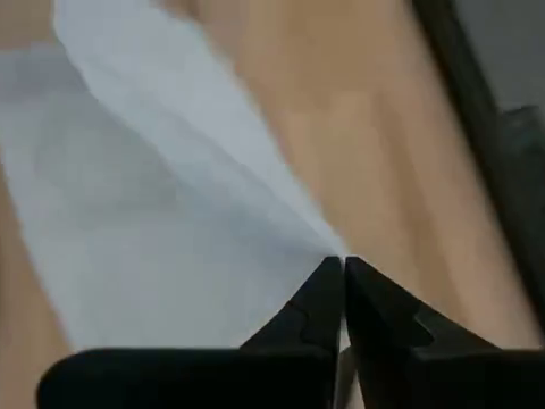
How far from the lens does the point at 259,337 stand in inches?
2.40

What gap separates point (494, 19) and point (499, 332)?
1.80 metres

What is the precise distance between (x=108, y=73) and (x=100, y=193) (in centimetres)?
7.5

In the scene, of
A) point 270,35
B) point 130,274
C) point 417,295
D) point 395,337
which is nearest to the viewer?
point 395,337

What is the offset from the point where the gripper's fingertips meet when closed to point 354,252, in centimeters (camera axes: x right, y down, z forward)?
(3.4, 1.2, 12.8)

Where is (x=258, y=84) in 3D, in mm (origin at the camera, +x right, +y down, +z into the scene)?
(-9, -84, 260)

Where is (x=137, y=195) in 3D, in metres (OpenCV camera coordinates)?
(-0.078, -0.005, 0.222)

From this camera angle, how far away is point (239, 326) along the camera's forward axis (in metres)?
0.21

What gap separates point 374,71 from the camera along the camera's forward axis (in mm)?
283

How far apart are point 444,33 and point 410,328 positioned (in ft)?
1.00

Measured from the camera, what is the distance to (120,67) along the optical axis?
23.3cm

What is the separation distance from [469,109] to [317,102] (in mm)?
122

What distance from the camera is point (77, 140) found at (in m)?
0.23

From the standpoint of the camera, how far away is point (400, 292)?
3.03 inches

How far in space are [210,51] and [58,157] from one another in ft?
0.39

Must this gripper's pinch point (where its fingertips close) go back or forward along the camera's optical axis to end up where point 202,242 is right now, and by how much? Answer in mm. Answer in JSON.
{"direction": "forward", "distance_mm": 113}

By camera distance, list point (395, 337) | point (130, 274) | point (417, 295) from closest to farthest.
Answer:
point (395, 337), point (130, 274), point (417, 295)

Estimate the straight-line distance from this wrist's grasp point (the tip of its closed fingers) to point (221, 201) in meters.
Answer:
0.13

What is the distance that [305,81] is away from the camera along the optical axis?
0.27 metres

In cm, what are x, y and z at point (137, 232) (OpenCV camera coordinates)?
(-7.6, 1.6, 21.6)

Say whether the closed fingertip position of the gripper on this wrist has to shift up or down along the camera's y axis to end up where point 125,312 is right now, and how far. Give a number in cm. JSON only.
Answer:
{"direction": "down", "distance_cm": 3.9}

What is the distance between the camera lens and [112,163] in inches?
8.87

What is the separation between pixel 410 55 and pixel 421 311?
283mm

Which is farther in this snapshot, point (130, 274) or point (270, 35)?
point (270, 35)

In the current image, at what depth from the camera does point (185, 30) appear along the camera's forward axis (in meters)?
0.26

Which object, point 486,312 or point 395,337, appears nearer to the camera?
point 395,337

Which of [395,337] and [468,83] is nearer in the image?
[395,337]
